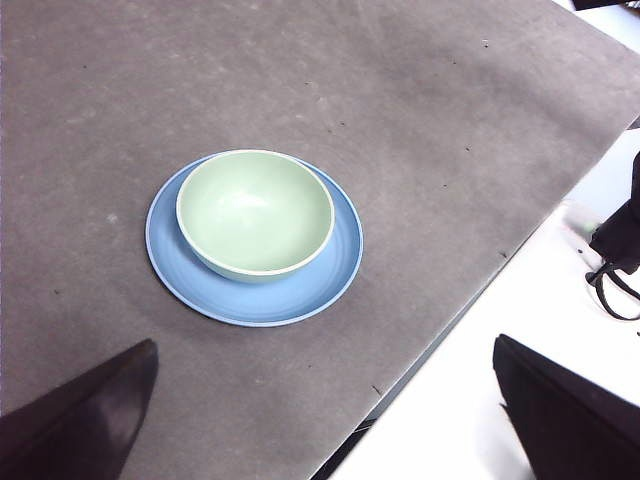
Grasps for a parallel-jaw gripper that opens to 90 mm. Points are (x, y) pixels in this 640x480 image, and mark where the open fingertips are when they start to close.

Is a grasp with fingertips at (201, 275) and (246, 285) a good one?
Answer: No

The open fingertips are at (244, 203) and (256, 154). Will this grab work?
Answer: Yes

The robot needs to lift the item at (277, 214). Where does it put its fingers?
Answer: [[261, 229], [265, 304]]

